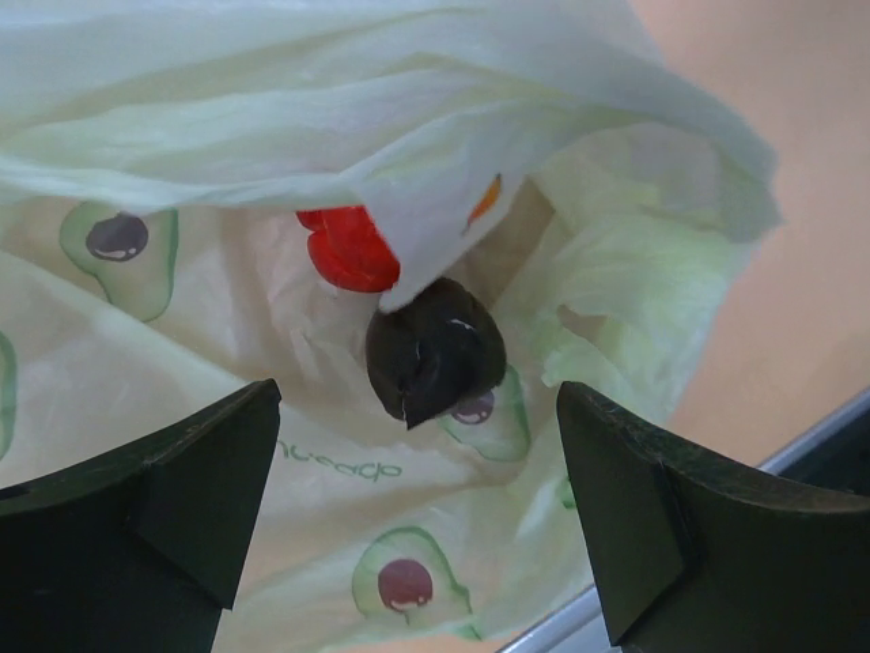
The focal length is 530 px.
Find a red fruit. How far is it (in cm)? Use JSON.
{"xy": [347, 250], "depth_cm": 18.1}
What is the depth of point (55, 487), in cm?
7.6
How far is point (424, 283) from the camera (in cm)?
19.2
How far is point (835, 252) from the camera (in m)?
0.263
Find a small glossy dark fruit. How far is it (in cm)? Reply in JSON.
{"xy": [435, 351], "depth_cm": 18.3}
